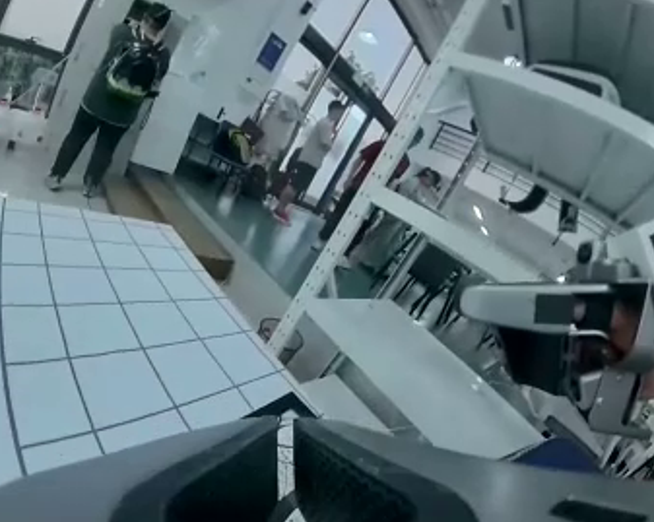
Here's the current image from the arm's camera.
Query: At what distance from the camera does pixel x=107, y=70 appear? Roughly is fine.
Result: Somewhere near 1.7 m.
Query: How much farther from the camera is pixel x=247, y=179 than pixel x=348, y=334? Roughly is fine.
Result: It's 3.3 m farther away.
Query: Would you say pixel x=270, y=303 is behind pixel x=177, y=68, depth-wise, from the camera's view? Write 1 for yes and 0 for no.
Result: 0
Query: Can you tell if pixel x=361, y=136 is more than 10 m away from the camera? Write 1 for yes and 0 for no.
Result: 0
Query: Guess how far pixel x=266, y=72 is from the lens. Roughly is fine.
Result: It's about 3.6 m away.
